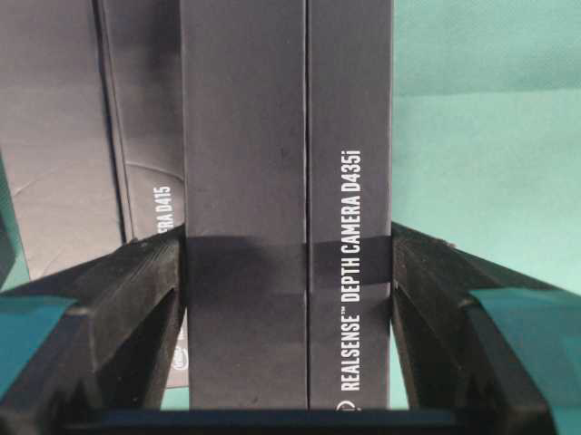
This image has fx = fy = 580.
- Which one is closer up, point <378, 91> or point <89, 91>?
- point <378, 91>
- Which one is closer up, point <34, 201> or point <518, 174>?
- point <34, 201>
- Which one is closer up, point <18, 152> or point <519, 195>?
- point <18, 152>
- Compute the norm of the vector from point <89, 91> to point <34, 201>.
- ~3.9 centimetres
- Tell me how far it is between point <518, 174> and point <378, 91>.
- ~18.4 centimetres
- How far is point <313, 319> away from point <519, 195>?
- ~19.7 centimetres
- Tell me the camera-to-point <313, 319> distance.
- ~14.3 centimetres
